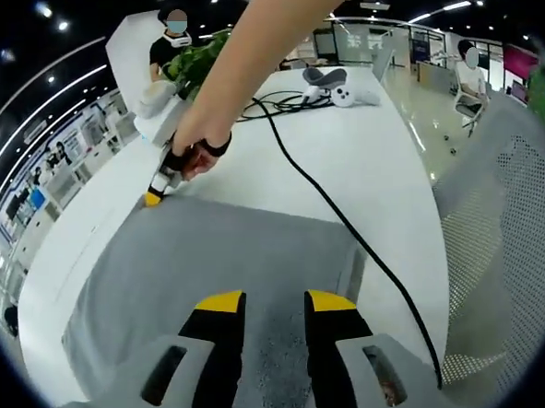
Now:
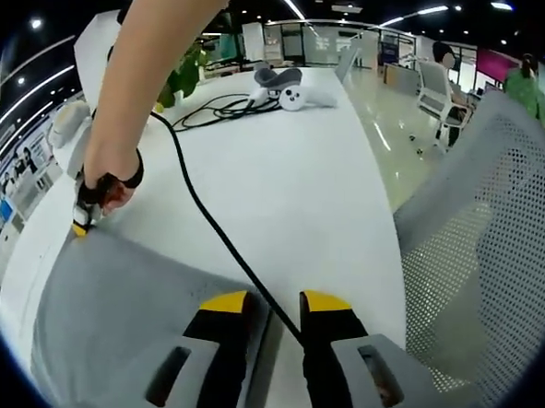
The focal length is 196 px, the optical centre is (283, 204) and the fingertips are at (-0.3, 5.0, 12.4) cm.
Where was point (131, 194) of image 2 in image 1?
[214, 163]
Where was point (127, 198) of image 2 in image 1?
[211, 165]
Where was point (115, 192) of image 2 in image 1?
[198, 160]
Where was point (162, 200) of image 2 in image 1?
[238, 177]
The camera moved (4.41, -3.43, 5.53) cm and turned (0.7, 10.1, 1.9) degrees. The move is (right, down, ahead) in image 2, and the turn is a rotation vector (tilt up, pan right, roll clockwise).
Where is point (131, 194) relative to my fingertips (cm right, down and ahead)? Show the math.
In image 1: (214, 163)
Lens distortion: too large to triangulate
Depth: about 19.0 cm
Right of the camera: about -19.0 cm
Down from the camera: about -1.2 cm
Offset = (right, down, depth) - fingertips = (-19.0, -1.2, 19.0) - (-0.3, 5.0, 12.4) = (-18.7, -6.2, 6.6) cm
Between the fingers? no
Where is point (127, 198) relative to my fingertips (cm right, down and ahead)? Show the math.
In image 1: (211, 165)
Lens distortion: too large to triangulate
Depth: about 18.7 cm
Right of the camera: about -19.5 cm
Down from the camera: about -0.7 cm
Offset = (right, down, depth) - fingertips = (-19.5, -0.7, 18.7) - (-0.3, 5.0, 12.4) = (-19.2, -5.7, 6.3) cm
Between the fingers? no
